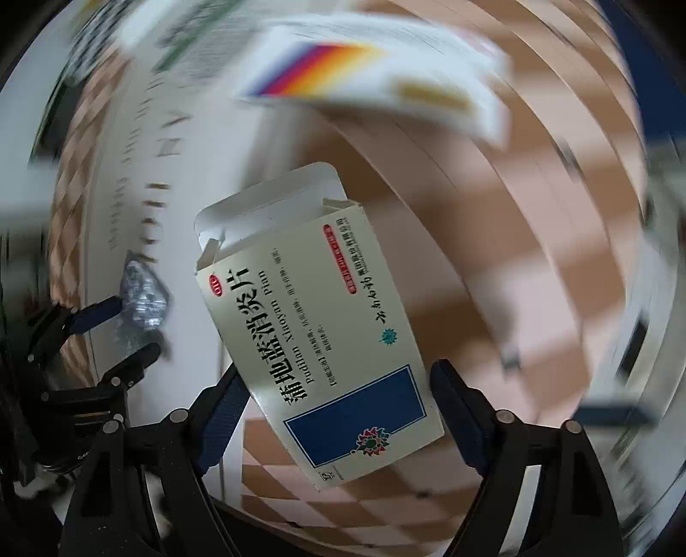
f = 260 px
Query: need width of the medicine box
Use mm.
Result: Approx. 67 mm.
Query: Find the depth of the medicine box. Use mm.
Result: Approx. 96 mm.
